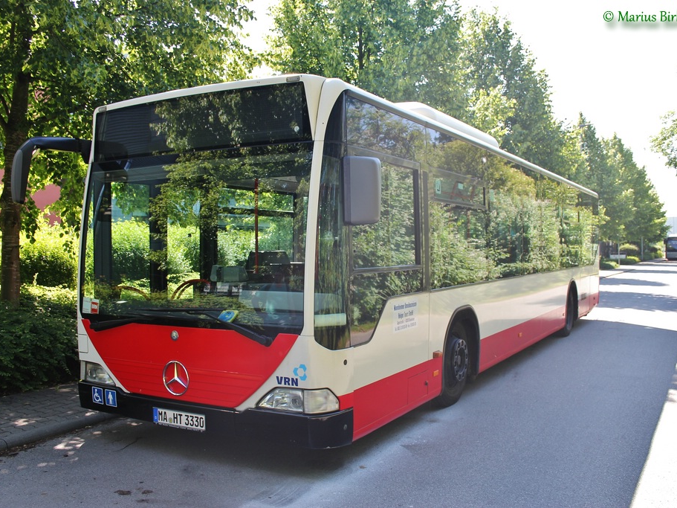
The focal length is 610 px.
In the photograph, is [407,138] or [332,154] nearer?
[332,154]

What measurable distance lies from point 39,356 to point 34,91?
4488mm

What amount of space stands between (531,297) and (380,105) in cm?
505

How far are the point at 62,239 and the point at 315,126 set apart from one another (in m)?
12.2

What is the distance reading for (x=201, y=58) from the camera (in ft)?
30.5

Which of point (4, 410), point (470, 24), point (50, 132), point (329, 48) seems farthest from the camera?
point (470, 24)

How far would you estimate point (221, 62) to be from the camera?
989 cm

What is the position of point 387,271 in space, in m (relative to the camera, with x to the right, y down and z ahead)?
(0.40, 0.14, 4.93)

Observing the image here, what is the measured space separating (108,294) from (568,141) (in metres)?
27.6

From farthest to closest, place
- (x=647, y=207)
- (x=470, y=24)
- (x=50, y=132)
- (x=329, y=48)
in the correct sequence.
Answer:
(x=647, y=207)
(x=470, y=24)
(x=329, y=48)
(x=50, y=132)

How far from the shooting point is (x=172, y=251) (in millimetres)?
4700

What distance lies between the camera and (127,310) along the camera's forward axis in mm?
4835

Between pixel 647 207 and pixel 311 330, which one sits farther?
pixel 647 207

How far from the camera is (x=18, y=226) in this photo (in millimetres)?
8764

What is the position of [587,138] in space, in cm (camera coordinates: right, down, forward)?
(1793, -830, 4401)

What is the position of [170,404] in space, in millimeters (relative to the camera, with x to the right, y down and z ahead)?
(-1259, 1126, 4563)

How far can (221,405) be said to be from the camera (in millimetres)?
4386

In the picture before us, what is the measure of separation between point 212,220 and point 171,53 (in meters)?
5.34

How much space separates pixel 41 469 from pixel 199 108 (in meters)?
3.00

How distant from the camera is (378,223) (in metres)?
4.79

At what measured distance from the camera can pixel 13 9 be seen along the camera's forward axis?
22.8 feet

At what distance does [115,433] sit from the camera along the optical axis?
5.52m
